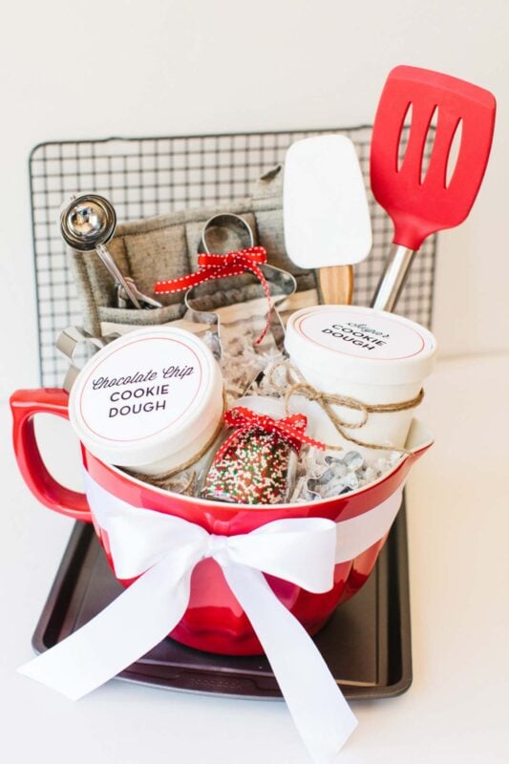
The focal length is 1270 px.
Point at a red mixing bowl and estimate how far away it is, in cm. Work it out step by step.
Pixel: (214, 517)
Opposite edges: (19, 465), (363, 580)
Size in pixels = √((363 − 19)² + (580 − 465)²) = 363 px
Physical size ≈ 23.4 cm
Distance = focal length × physical size / size in pixels = 1270 × 23.4 / 363 = 81.9 cm
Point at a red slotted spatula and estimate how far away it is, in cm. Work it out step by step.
Pixel: (411, 175)
Opposite edges: (392, 308), (445, 75)
Size in pixels = √((445 − 392)² + (308 − 75)²) = 239 px
Physical size ≈ 17.8 cm
Distance = focal length × physical size / size in pixels = 1270 × 17.8 / 239 = 94.6 cm
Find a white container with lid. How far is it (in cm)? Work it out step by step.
Pixel: (149, 401)
Opposite edges: (78, 434), (218, 369)
Size in pixels = √((218 − 78)² + (434 − 369)²) = 154 px
Physical size ≈ 9.7 cm
Distance = focal length × physical size / size in pixels = 1270 × 9.7 / 154 = 80.0 cm
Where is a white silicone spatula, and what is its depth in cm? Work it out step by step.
Pixel: (327, 213)
Opposite edges: (317, 137), (336, 303)
Size in pixels = √((336 − 317)² + (303 − 137)²) = 167 px
Physical size ≈ 12.5 cm
Distance = focal length × physical size / size in pixels = 1270 × 12.5 / 167 = 95.1 cm
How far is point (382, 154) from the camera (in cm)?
95.5
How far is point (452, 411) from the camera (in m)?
1.178
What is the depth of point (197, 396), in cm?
78.9
